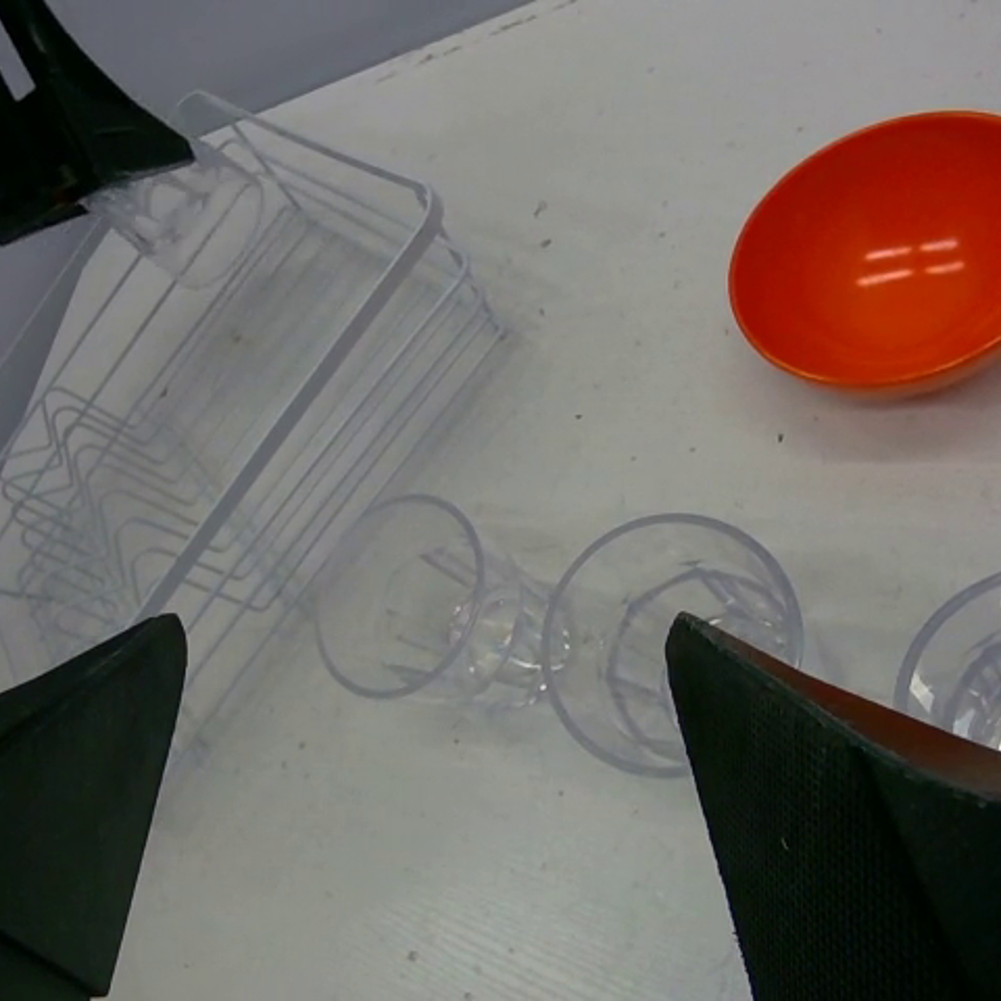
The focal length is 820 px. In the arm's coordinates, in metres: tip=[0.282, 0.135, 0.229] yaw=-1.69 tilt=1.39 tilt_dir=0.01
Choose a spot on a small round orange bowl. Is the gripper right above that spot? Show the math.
Small round orange bowl: at (904, 255)
Where the gripper would land: (759, 774)
Gap right in the image: about 0.096 m
Gap up in the image: about 0.179 m
Image right, in the arm's axes = (cos(yaw), sin(yaw)) = (cos(-1.69), sin(-1.69)) = (-0.119, -0.993)
Image up, in the arm's axes = (-sin(yaw), cos(yaw)) = (0.993, -0.119)
Move = gap right * image right + gap up * image up = 0.096 * (-0.119, -0.993) + 0.179 * (0.993, -0.119) = (0.166, -0.117) m
Target = tip + move = (0.282, 0.135) + (0.166, -0.117) = (0.448, 0.018) m
Length of the move = sqrt(0.166^2 + (-0.117)^2) = 0.203 m
Lined up (within 0.02 m)? 0.203 >= 0.02, so no
